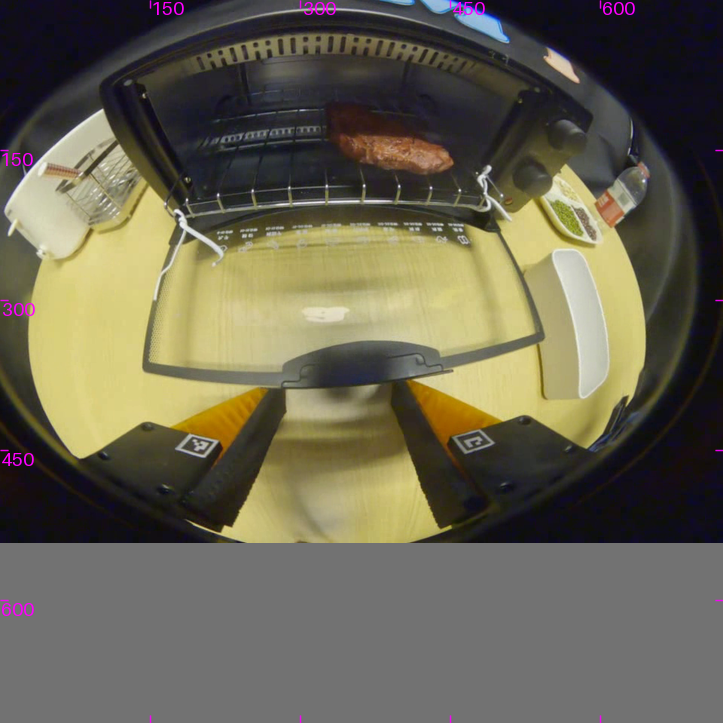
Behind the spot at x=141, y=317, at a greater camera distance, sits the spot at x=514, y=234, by 0.097 m.
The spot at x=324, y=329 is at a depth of 0.170 m.
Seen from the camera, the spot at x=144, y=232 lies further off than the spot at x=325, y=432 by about 0.054 m.
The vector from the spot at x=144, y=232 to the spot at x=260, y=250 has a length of 0.163 m.
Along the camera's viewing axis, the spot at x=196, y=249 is 0.184 m out.
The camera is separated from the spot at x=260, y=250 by 0.194 m.
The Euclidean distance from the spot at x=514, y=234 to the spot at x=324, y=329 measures 0.245 m.
